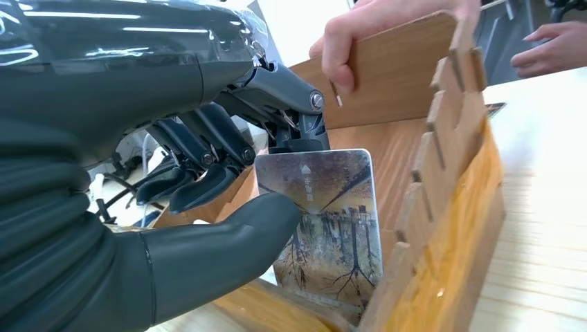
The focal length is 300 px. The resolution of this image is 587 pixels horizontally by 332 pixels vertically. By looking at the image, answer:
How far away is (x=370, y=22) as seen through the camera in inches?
7.48

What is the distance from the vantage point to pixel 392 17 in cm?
18.6

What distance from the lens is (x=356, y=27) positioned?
192 millimetres

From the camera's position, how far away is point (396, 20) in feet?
0.611

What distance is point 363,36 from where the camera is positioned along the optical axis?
0.638 feet
